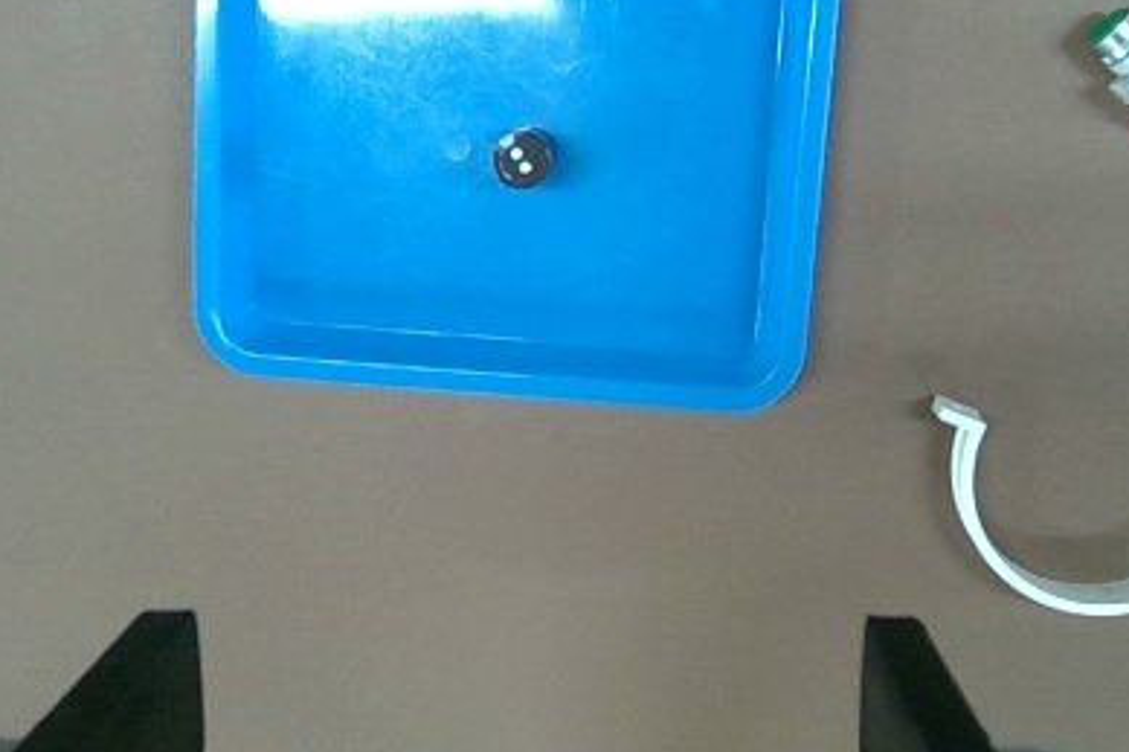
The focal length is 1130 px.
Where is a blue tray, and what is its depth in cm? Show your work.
Location: (390, 27)
Edge pixels: (198, 122), (823, 164)
Apparent size = sqrt((823 - 198)^2 + (164 - 122)^2) = 626 px
Actual size: about 33.1 cm
Depth = focal length * actual size / apparent size = 1130 * 33.1 / 626 = 59.7 cm
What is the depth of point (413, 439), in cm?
64.6
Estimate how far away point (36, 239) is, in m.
0.64
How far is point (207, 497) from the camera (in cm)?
65.8
